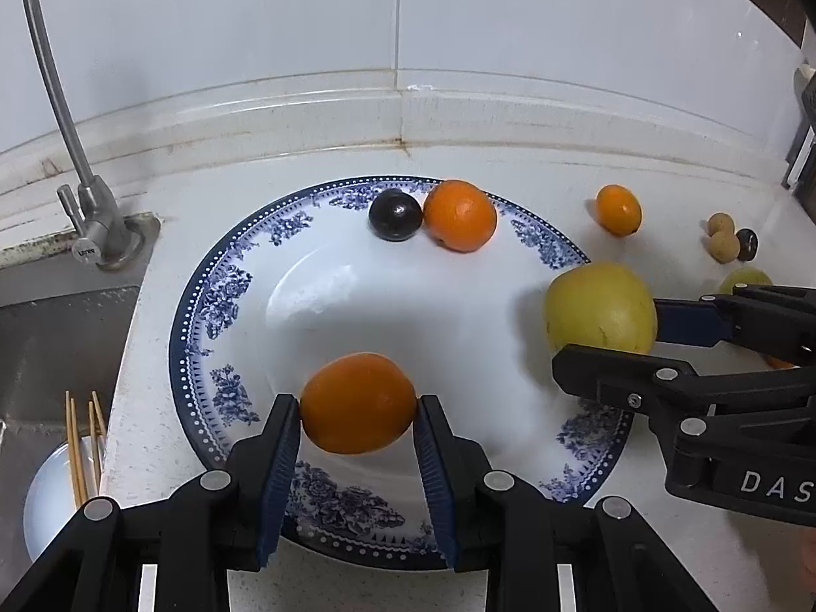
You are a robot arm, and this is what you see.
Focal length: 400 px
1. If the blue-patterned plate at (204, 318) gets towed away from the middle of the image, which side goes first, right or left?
left
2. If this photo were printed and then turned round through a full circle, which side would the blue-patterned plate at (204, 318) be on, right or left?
left
